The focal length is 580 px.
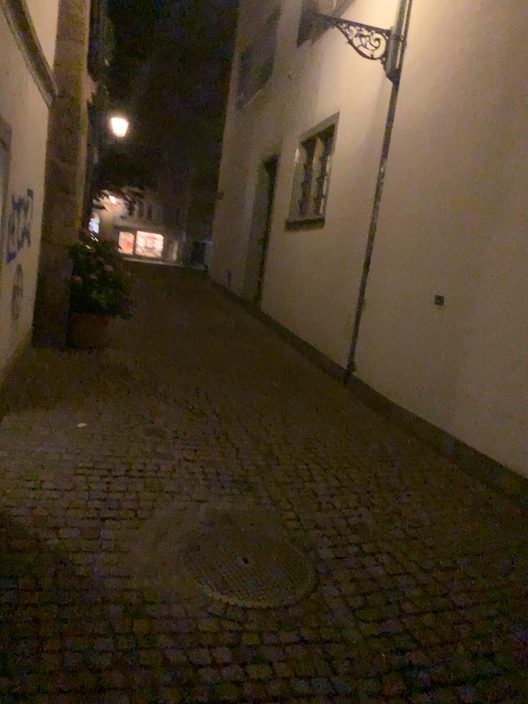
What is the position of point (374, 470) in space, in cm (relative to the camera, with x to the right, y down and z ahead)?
(82, 93, 430)

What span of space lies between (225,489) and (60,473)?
1024mm

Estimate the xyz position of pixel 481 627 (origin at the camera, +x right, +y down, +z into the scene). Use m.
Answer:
(0.99, 1.28, 2.64)

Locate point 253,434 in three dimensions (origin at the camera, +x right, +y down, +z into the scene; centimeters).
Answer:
(-8, 74, 480)

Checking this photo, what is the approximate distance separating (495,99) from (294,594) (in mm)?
3829

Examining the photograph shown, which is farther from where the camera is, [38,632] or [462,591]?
[462,591]

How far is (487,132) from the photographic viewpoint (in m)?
4.50

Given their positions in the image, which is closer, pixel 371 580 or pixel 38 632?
pixel 38 632

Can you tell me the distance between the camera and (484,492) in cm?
402

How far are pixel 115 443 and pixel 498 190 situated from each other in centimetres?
336

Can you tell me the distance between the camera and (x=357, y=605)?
2.76 meters

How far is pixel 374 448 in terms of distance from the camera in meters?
4.73

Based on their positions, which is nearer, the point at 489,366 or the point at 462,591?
the point at 462,591

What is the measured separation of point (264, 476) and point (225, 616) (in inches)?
60.1

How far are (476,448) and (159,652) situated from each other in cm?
300

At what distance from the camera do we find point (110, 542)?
9.67 ft

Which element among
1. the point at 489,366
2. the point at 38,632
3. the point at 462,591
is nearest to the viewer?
the point at 38,632

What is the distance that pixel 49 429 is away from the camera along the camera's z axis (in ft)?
13.7

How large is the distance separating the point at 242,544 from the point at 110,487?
3.00ft

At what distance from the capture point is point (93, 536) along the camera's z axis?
2969mm

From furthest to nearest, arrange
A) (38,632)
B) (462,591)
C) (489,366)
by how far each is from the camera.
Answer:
1. (489,366)
2. (462,591)
3. (38,632)

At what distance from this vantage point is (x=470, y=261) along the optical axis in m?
4.57

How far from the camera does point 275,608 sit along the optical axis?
2664mm
